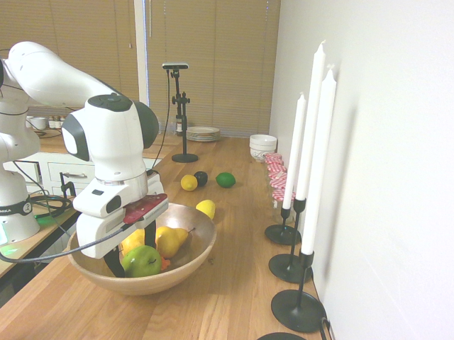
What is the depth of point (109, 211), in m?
0.449
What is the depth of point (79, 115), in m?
0.475
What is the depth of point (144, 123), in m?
0.554
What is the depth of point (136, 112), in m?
0.457
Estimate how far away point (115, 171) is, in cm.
45.7
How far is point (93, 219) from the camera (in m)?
0.441
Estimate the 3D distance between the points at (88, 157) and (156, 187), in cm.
14.5
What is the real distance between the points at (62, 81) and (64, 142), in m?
0.176
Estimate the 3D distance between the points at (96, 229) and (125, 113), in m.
0.191
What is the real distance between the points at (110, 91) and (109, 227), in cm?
31.3
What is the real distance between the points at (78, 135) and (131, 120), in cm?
9.7
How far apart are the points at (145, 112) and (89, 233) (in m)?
0.254
